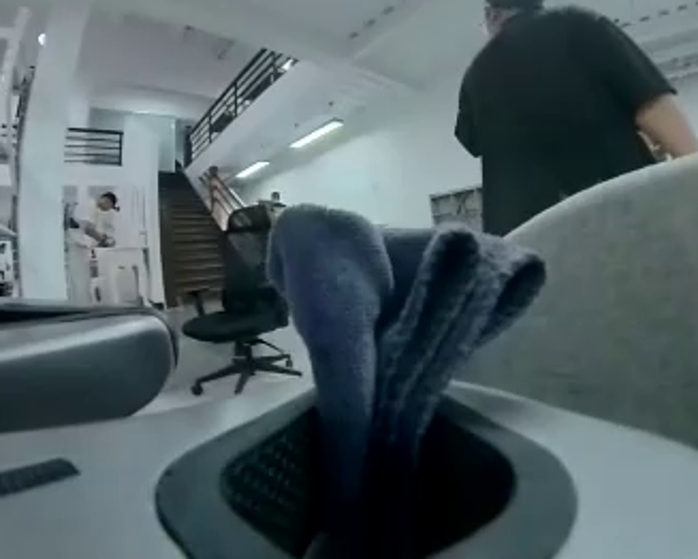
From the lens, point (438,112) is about 3.6 metres away.
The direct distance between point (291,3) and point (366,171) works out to 2.8 metres.
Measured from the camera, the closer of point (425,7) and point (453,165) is point (425,7).
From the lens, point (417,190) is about 4.1 metres away.
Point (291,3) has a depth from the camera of 2.1 metres.
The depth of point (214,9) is 2.0 metres.
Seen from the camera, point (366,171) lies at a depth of 4.7 metres.
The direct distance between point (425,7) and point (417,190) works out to 2.3 metres.
